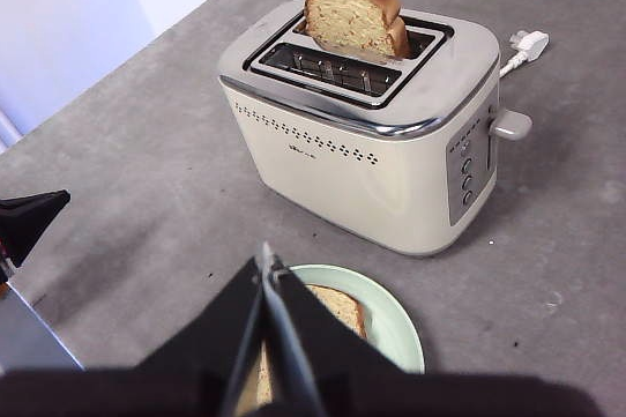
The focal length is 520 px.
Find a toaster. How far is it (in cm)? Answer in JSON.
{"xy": [362, 148], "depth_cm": 41.6}
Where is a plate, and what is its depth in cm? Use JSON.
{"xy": [389, 315], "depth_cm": 47.5}
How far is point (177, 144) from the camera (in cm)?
74.9
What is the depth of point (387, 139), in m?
0.393
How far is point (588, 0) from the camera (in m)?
0.718
